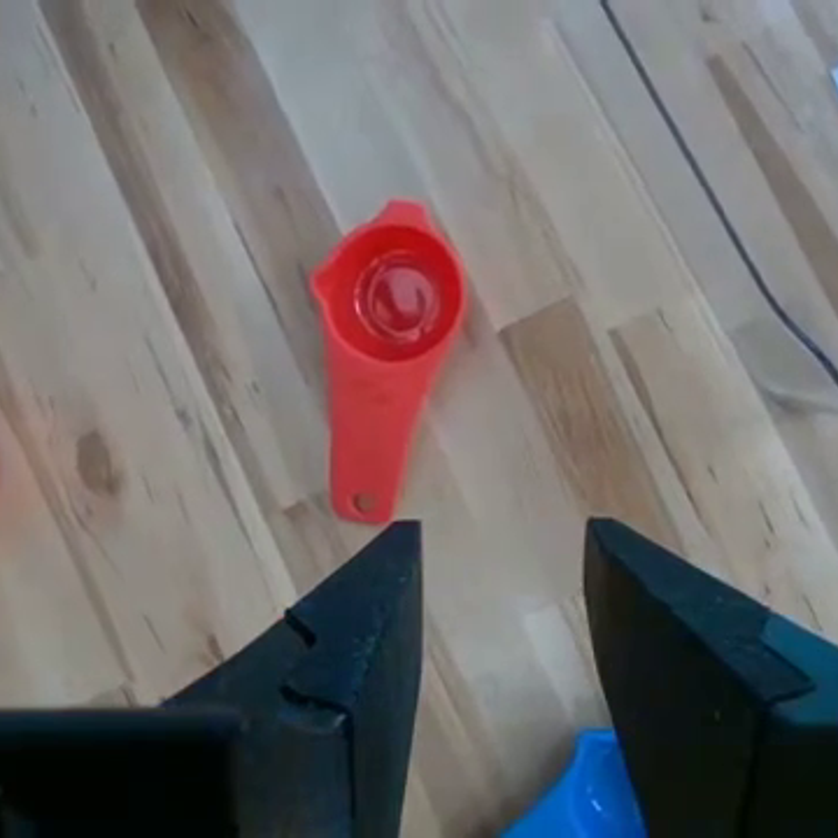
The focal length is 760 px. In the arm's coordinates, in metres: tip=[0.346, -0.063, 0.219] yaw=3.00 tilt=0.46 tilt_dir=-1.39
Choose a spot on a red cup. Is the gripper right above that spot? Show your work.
Red cup: pixel (387, 280)
Where the gripper would land: (542, 502)
Offset right in the image ≈ -0.066 m
Offset up in the image ≈ 0.096 m
Image right, in the arm's axes = (cos(yaw), sin(yaw)) = (cos(3.00), sin(3.00)) = (-0.990, 0.141)
Image up, in the arm's axes = (-sin(yaw), cos(yaw)) = (-0.141, -0.990)
Move = offset right × image right + offset up × image up = -0.066 × (-0.990, 0.141) + 0.096 × (-0.141, -0.990) = (0.052, -0.104) m
Goal = tip + move = (0.346, -0.063) + (0.052, -0.104) = (0.398, -0.167) m
Length of the move = √(0.052² + (-0.104)²) = 0.116 m
Lined up (within 0.02 m)? 0.116 ≥ 0.02, so no
